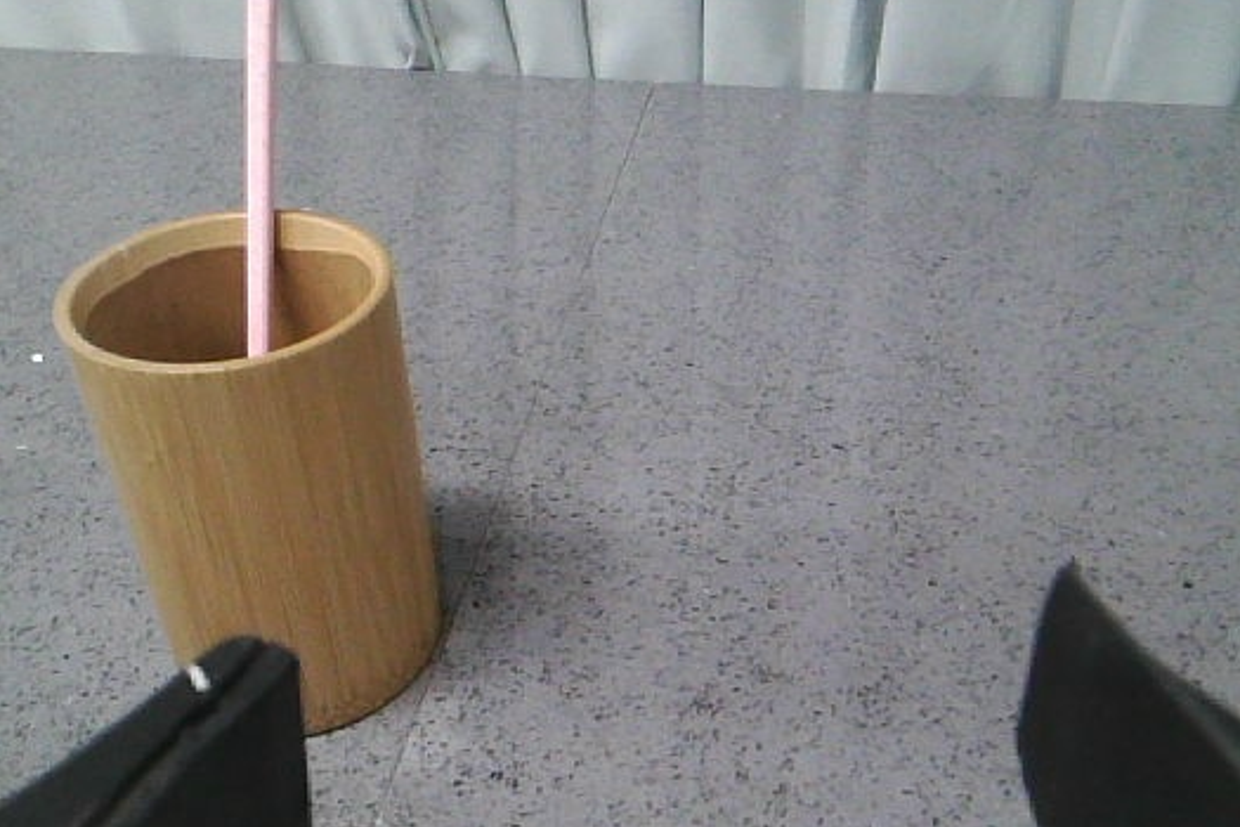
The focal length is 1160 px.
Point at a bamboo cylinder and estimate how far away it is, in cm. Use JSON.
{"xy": [270, 485], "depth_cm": 28.8}
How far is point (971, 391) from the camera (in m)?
0.474
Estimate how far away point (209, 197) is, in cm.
62.4
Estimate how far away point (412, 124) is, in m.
0.698
